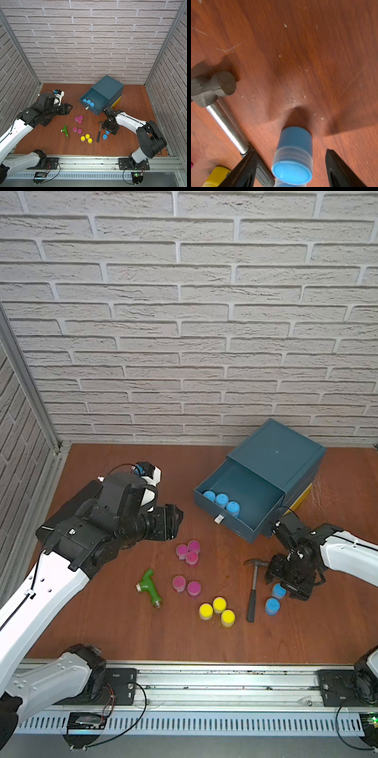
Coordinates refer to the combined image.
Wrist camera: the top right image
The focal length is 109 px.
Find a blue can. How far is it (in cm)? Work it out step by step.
Pixel: (294, 151)
Edge pixels: (274, 154), (312, 156)
Span in the image = √((312 − 274)² + (156 − 154)²) = 38 px
Actual span ≈ 3.0 cm
Distance from the camera = focal length × actual span ÷ span in the image = 109 × 3.0 ÷ 38 = 8.6 cm
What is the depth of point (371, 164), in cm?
11.4
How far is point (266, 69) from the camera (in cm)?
7.9
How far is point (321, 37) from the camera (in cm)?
6.4
